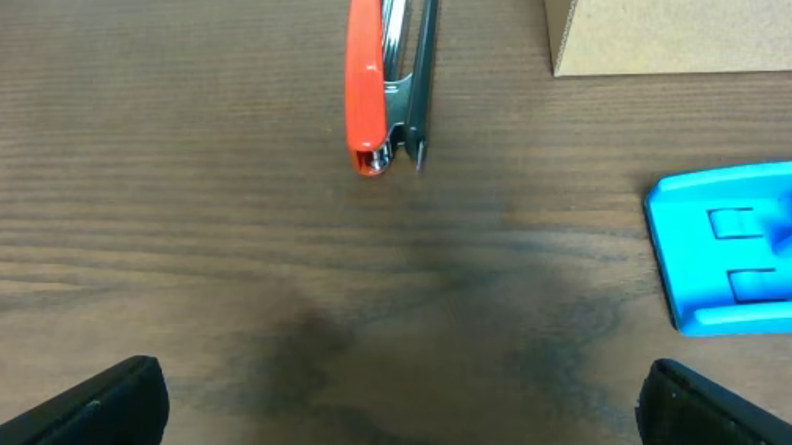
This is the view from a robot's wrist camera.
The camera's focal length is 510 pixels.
Relative to the camera, the red stapler sits at a depth of 19.9 cm.
In the gripper frame, the red stapler's up/down displacement from the approach line is 2.2 cm up.
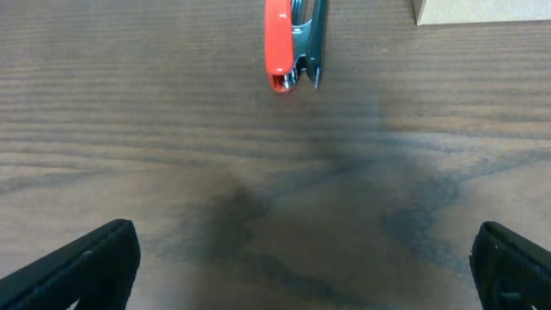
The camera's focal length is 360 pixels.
Relative to the camera, the red stapler sits at a depth of 20.1 cm.
In the gripper frame, the red stapler's up/down displacement from the approach line is 2.2 cm up.
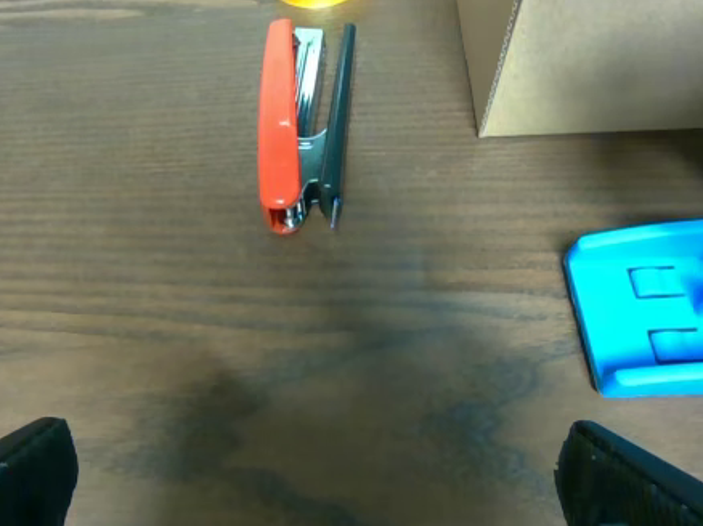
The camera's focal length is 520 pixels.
Relative to the camera, the red stapler sits at a depth of 20.0 cm.
In the gripper frame, the red stapler's up/down displacement from the approach line is 2.2 cm up.
